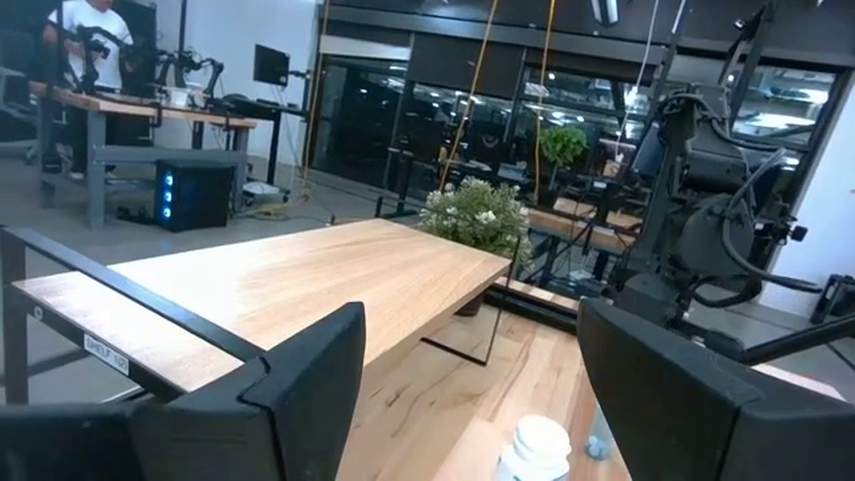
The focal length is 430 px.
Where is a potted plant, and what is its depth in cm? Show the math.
Pixel: (473, 214)
Opposite edges: (428, 196), (526, 227)
Apparent size = √((526 - 428)² + (227 - 196)²) = 103 px
Actual size ≈ 15.9 cm
Distance = focal length × actual size / apparent size = 430 × 15.9 / 103 = 66.4 cm
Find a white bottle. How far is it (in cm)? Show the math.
Pixel: (532, 460)
Opposite edges: (505, 448), (571, 448)
Apparent size = 571 - 505 = 66 px
Actual size ≈ 4.7 cm
Distance = focal length × actual size / apparent size = 430 × 4.7 / 66 = 30.6 cm
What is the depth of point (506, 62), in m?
4.118
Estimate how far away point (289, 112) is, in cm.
367.3
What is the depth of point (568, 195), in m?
2.434
